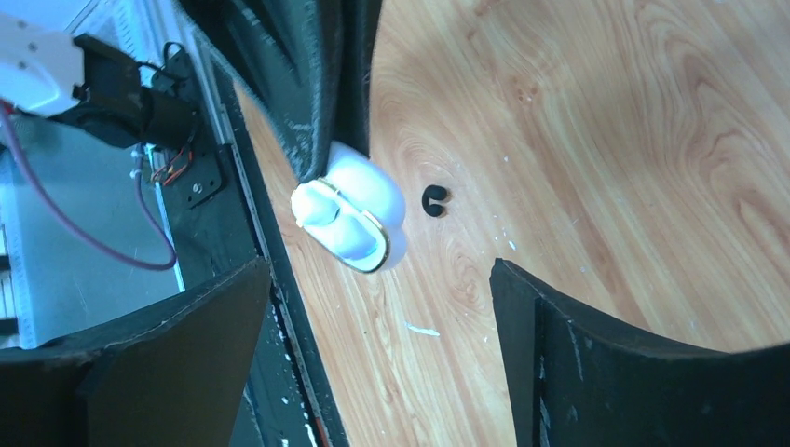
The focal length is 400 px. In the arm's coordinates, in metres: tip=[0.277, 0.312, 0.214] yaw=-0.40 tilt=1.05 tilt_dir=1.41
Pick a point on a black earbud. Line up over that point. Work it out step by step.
Black earbud: pixel (434, 193)
Going straight down, the gripper lands at: (382, 269)
Error right in the picture ≈ -0.034 m (as if seen from straight overhead; perspective puts the point's pixel right of the landing spot)
Error up in the picture ≈ 0.064 m
Picture right, in the arm's axes = (cos(yaw), sin(yaw)) = (cos(-0.40), sin(-0.40)) = (0.921, -0.389)
Picture up, in the arm's axes = (-sin(yaw), cos(yaw)) = (0.389, 0.921)
Move = error right × picture right + error up × picture up = -0.034 × (0.921, -0.389) + 0.064 × (0.389, 0.921) = (-0.006, 0.072) m
Target = tip + move = (0.277, 0.312) + (-0.006, 0.072) = (0.271, 0.384) m
Distance to move = √((-0.006)² + 0.072²) = 0.072 m
Lined up before moving (within 0.02 m)? 0.072 ≥ 0.02, so no
